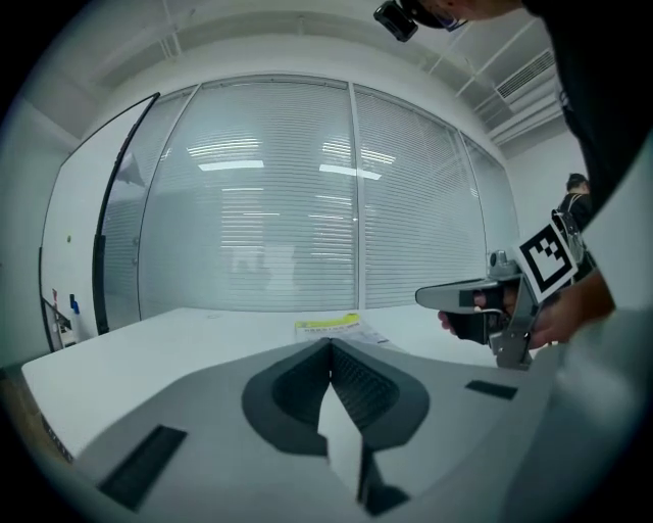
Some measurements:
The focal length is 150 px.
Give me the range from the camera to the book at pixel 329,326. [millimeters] 394
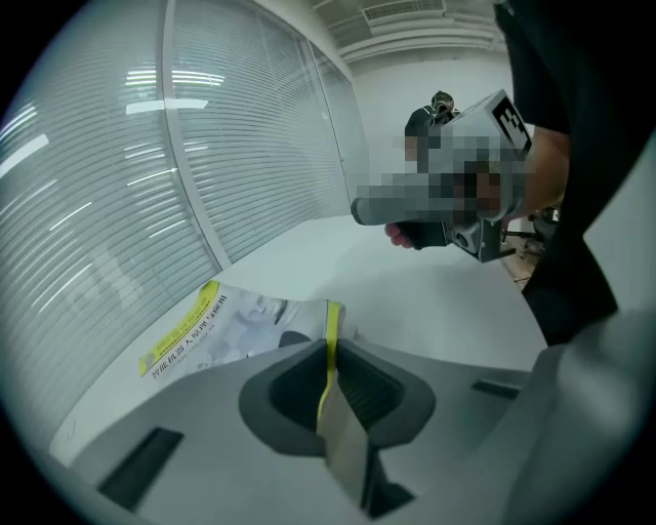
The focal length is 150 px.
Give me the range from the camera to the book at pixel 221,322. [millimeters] 168
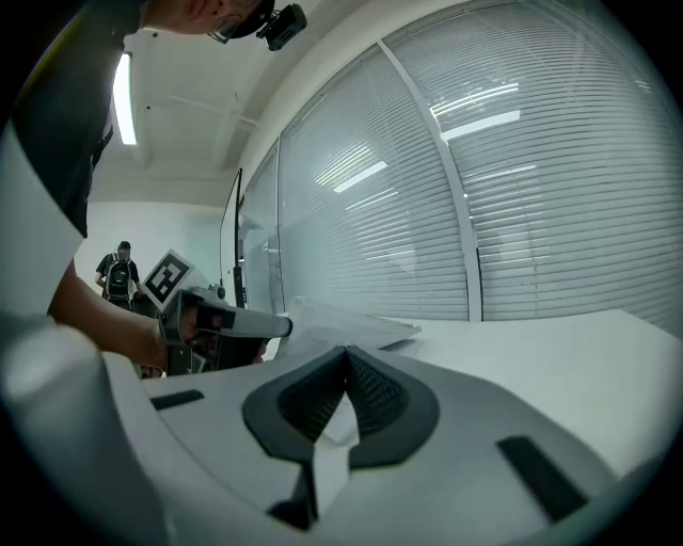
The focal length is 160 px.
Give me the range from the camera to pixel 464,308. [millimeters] 385
